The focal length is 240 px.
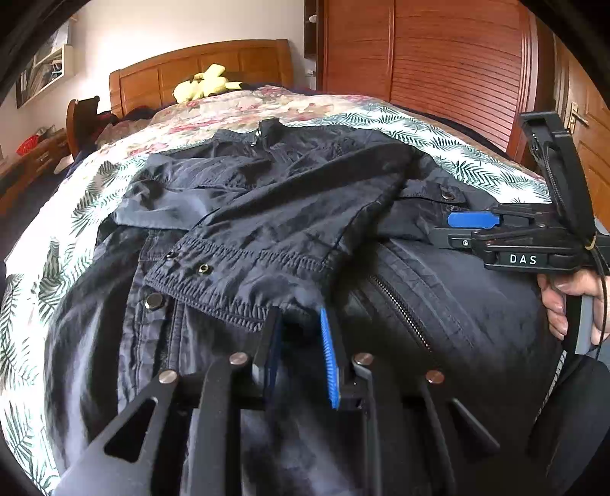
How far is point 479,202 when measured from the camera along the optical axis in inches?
9.92

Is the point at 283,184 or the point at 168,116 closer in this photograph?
the point at 283,184

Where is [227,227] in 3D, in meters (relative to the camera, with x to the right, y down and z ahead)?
(-0.063, -0.022, 0.189)

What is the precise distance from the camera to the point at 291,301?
0.13 metres

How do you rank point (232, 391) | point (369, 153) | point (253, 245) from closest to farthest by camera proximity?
point (232, 391) → point (253, 245) → point (369, 153)

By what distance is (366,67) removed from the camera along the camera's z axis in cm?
96.1

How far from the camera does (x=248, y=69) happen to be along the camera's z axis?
1.35 metres

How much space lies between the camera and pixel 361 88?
1.07 metres

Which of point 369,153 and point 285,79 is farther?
point 285,79

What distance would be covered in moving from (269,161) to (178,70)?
65.72 inches

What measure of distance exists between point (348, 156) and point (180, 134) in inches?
26.78

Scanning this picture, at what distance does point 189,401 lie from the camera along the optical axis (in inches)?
2.29

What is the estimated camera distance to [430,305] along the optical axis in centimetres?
13.4

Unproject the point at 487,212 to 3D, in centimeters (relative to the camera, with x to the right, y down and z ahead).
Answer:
(18.4, -4.1, 17.9)

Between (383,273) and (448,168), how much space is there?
1.214 ft

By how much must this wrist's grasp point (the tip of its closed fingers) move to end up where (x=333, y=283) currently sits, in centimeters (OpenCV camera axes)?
(1.9, -1.6, 1.2)

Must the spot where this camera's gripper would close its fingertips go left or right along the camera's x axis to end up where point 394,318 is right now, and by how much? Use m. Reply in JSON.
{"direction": "right", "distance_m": 0.054}

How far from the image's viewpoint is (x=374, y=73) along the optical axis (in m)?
0.94

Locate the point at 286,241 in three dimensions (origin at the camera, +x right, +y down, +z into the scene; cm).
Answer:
(-1.1, -0.9, 16.6)

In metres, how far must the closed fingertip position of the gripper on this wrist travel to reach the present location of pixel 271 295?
0.02

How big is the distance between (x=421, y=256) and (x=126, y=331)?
0.22m

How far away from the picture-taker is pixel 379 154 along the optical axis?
0.935ft

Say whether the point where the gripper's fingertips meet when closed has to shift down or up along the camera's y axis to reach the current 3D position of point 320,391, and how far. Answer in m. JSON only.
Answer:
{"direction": "down", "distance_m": 0.031}

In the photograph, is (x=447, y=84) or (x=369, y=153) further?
(x=447, y=84)

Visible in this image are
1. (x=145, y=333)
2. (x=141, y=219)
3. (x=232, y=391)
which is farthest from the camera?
(x=141, y=219)

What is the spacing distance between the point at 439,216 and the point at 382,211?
70 mm

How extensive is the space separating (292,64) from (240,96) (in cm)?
77.0
